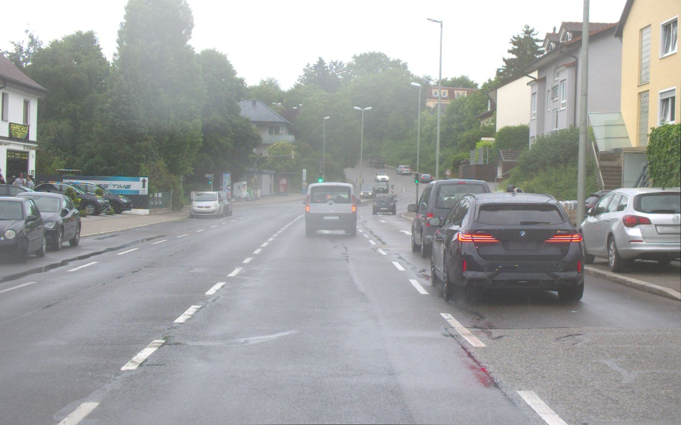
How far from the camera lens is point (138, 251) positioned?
99.7ft

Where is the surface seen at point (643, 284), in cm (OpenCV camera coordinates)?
(483, 120, 1920)

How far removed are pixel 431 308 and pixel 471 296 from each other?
0.61m

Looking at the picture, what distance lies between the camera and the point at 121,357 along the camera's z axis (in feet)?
37.0

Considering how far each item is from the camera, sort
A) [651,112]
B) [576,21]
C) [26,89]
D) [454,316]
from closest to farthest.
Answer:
[454,316] → [651,112] → [26,89] → [576,21]

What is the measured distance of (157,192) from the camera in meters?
71.7

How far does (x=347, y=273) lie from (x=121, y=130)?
5263cm

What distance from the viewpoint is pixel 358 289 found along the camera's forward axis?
1923cm

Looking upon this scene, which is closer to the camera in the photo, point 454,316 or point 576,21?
point 454,316

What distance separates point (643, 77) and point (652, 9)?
10.00ft

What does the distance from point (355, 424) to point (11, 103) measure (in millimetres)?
55066

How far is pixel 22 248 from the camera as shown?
84.0 ft

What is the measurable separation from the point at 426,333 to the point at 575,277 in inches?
118

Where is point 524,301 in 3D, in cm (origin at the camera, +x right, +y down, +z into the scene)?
(245, 123, 1600)

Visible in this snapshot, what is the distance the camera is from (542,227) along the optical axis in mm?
15749

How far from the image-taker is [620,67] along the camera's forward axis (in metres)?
66.6

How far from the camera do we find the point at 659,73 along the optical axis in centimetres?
5196

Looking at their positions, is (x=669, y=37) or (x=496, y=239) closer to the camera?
(x=496, y=239)

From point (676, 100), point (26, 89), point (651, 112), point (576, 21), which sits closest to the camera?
point (676, 100)

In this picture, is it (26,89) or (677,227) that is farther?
(26,89)

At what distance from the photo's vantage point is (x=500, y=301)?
1565 centimetres

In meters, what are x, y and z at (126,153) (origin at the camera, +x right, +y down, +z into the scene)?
(-12.73, -3.23, 72.87)

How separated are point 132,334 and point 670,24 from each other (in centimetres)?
4135
